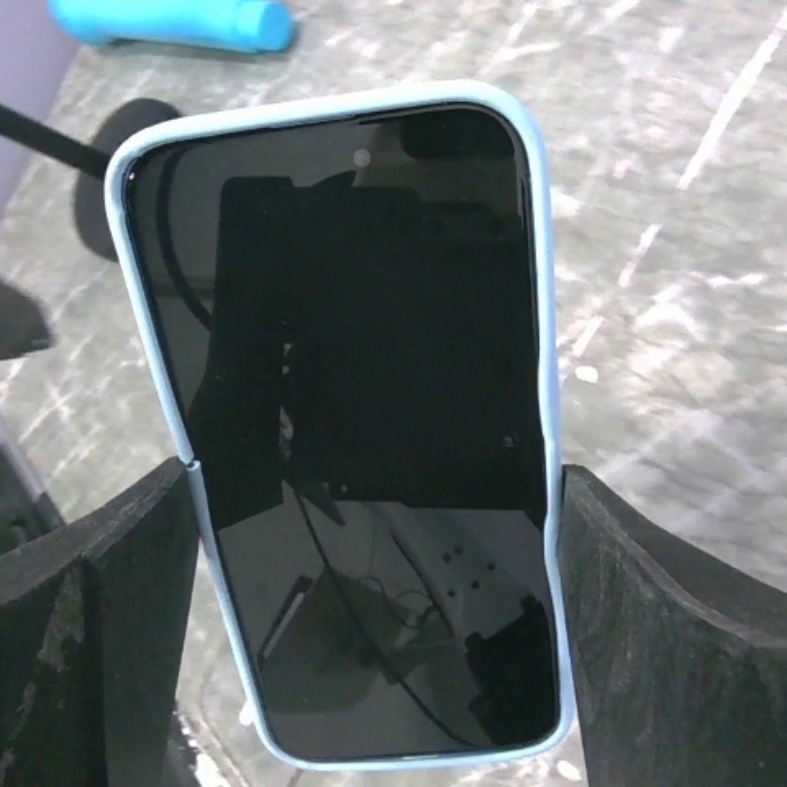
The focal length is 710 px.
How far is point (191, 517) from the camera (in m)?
0.13
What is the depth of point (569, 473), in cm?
13.7
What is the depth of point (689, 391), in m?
0.25
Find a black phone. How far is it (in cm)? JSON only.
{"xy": [359, 410], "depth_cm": 13.4}
